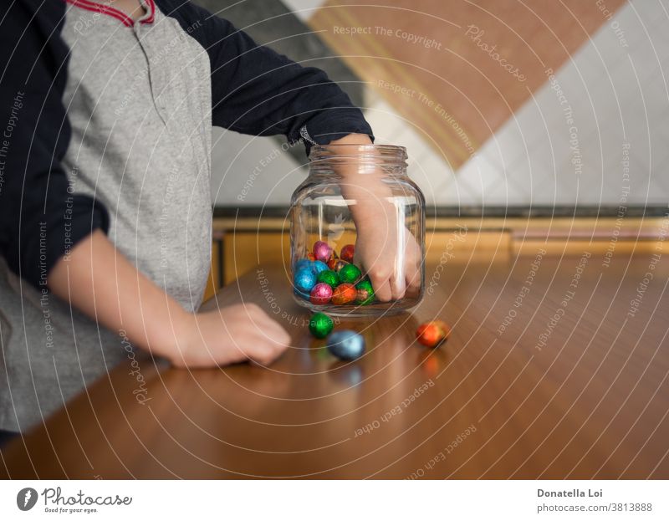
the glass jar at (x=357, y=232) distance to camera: 32.9 inches
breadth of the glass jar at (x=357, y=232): 4.7 inches
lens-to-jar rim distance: 32.1 inches
